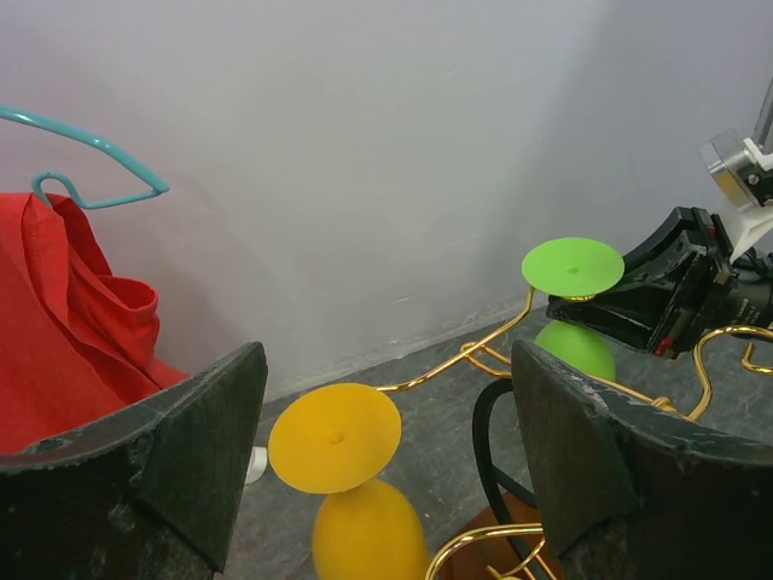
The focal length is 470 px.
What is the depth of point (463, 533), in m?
0.458
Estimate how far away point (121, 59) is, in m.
0.386
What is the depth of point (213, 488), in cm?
10.3
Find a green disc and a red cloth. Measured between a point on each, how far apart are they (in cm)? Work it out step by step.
Green disc: pixel (564, 266), depth ~ 36.4 cm
Red cloth: pixel (79, 325), depth ~ 33.7 cm
Difference in the image plane ~ 36.2 cm
Depth difference = 36.4 - 33.7 = 2.7 cm
Straight-line distance = sqrt(difference in the image plane**2 + depth difference**2) = sqrt(36.2**2 + 2.7**2) = 36.3 cm
